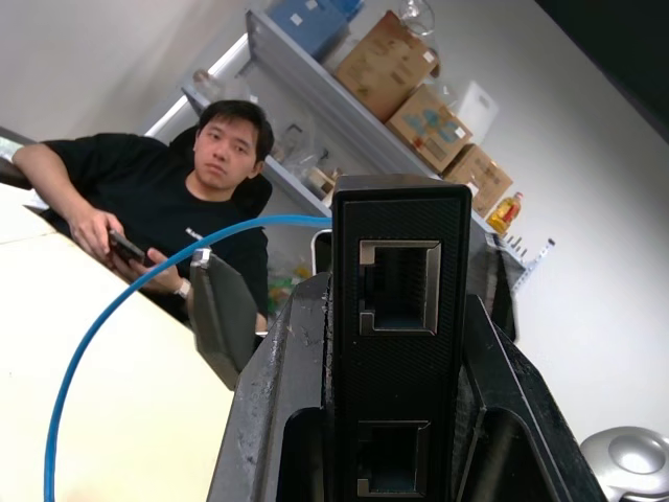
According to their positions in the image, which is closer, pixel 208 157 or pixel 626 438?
pixel 626 438

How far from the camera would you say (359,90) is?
1.389 m

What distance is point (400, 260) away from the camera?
0.066m

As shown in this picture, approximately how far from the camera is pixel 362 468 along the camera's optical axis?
6.8cm

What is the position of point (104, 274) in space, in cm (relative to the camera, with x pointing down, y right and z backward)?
(3.2, -35.3, -62.4)

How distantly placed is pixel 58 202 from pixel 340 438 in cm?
95.7

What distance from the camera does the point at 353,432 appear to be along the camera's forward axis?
0.220 ft

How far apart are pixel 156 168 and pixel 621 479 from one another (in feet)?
3.275

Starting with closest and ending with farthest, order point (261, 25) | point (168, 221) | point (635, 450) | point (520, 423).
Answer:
point (520, 423) < point (635, 450) < point (168, 221) < point (261, 25)

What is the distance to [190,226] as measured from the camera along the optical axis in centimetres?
94.3

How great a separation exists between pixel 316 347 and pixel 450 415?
2.4 cm

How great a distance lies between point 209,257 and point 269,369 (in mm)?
62

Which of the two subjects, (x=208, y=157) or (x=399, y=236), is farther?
(x=208, y=157)

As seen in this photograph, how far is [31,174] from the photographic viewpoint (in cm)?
84.3

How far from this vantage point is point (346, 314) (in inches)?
2.53

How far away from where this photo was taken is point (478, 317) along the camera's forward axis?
78 mm

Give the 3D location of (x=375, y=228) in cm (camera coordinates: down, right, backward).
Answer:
(-0.4, 0.6, -6.3)

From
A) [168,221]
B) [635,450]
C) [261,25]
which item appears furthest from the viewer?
[261,25]

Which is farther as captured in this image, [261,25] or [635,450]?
[261,25]

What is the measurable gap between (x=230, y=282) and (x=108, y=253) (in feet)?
2.564

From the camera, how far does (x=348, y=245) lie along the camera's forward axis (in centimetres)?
6.4

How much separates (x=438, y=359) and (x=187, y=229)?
94.2cm

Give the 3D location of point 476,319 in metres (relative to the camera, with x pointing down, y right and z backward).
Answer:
(0.013, 0.027, -0.078)
